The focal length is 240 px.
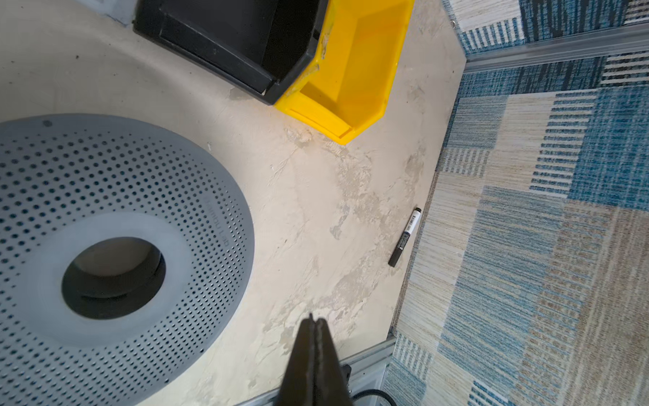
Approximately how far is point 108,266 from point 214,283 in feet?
0.309

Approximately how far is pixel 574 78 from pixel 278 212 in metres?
0.678

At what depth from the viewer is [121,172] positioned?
14.7 cm

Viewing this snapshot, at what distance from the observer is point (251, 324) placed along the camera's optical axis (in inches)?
12.97

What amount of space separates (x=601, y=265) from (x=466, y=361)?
31.5cm

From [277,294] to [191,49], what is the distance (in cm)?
29.1

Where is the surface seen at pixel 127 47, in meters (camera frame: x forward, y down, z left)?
(0.182, -0.116, 0.157)

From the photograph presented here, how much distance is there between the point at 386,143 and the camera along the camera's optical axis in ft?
1.499

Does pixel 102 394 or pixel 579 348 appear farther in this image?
pixel 579 348

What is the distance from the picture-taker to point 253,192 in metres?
0.287

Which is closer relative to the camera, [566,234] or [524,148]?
[566,234]

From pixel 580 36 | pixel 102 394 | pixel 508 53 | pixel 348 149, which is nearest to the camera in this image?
pixel 102 394

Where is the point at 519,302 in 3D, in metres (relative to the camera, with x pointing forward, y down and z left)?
(0.531, 0.194, -0.409)

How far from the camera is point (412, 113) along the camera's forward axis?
498 mm

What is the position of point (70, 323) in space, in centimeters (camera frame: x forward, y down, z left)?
(14.6, 7.0, 15.9)

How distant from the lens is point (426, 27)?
465 mm

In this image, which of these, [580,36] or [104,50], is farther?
[580,36]

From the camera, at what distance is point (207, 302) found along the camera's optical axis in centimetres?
20.6

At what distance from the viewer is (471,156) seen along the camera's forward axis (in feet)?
2.092

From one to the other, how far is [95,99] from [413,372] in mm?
791

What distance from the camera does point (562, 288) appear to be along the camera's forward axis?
49.3 centimetres

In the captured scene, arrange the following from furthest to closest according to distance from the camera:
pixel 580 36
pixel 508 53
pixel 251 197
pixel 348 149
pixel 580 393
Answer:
pixel 508 53
pixel 580 36
pixel 580 393
pixel 348 149
pixel 251 197
